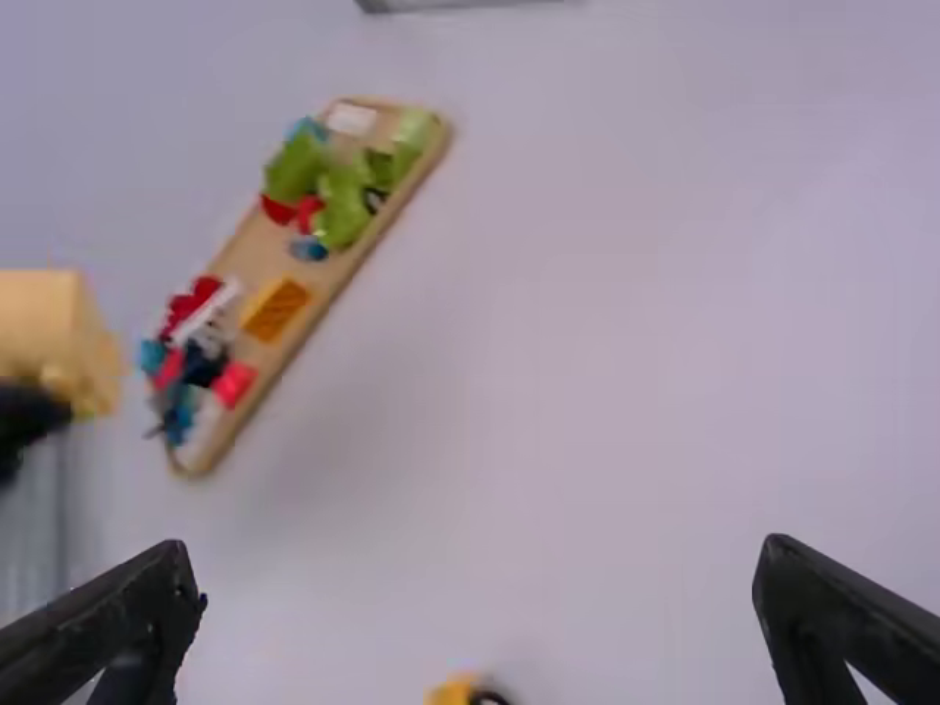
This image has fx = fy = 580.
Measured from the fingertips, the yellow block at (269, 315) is 42.9 cm away.
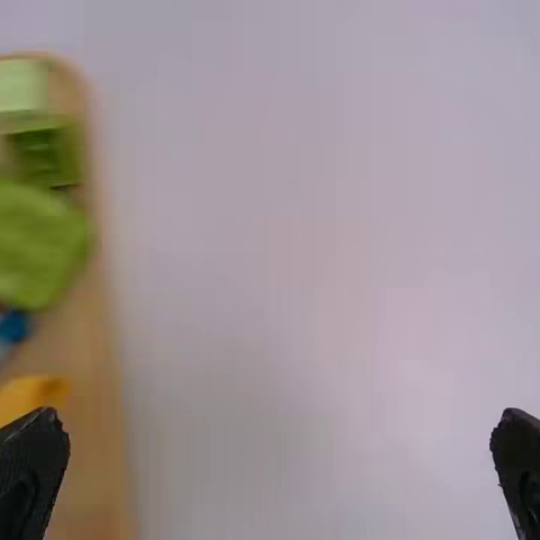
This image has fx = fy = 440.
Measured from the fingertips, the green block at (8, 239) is 18.2 cm away.
